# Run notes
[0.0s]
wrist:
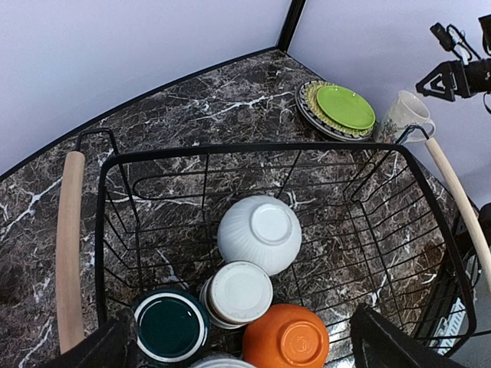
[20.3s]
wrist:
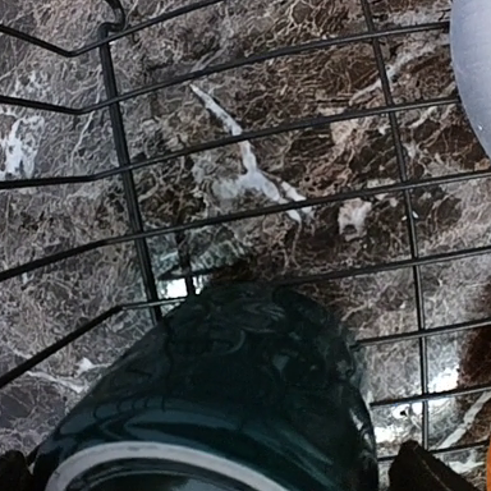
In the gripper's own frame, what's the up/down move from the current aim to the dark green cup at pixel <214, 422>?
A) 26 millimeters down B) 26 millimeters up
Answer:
B
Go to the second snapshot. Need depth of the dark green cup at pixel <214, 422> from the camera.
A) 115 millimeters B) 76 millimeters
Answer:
B
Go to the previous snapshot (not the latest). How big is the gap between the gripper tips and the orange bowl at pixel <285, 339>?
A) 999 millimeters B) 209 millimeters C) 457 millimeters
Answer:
B
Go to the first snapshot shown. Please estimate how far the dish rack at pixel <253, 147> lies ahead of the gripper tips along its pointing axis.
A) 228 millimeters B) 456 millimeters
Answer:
A
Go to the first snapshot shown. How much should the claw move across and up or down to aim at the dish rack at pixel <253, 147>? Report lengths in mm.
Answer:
13 millimeters right / 6 millimeters up
